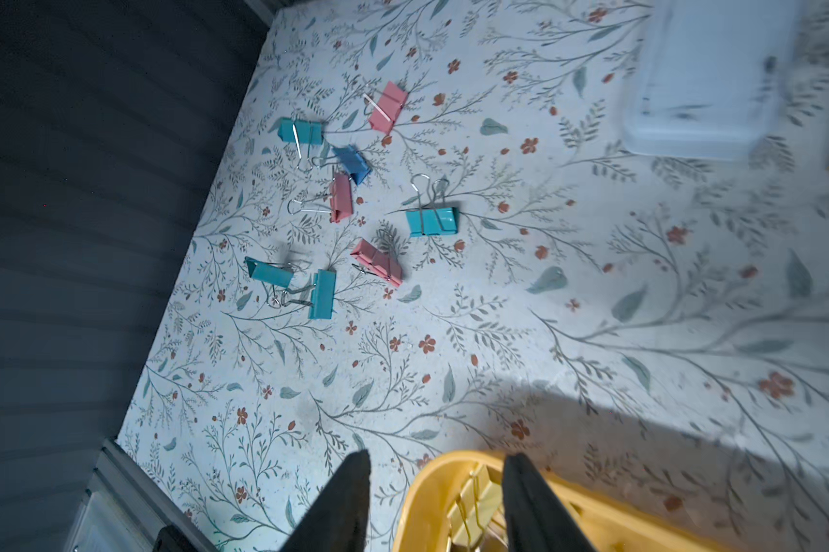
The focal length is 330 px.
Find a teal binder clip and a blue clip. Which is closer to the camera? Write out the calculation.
Teal binder clip: at (429, 222), depth: about 32.2 cm
Blue clip: at (348, 155), depth: about 39.4 cm
Depths: 32.2 < 39.4
Closer: teal binder clip
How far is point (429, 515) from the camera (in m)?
0.230
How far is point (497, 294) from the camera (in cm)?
29.1
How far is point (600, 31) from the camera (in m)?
0.305
